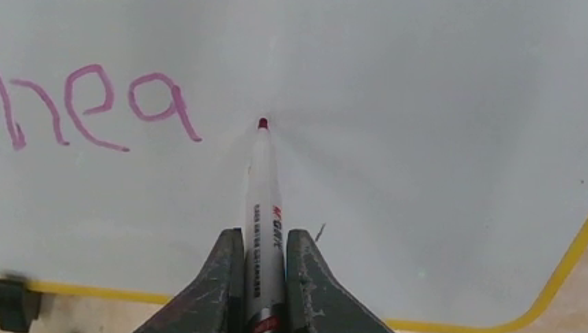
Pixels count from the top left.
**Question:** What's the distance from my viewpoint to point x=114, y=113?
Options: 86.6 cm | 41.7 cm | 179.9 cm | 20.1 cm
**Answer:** 20.1 cm

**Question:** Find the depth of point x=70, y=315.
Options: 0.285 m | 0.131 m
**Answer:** 0.285 m

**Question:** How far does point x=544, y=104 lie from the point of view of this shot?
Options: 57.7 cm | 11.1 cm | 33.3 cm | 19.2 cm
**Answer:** 19.2 cm

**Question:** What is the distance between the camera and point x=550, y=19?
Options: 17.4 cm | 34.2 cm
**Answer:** 17.4 cm

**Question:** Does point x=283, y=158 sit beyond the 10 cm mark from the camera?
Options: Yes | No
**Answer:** Yes

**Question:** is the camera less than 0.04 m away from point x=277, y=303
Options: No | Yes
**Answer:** No

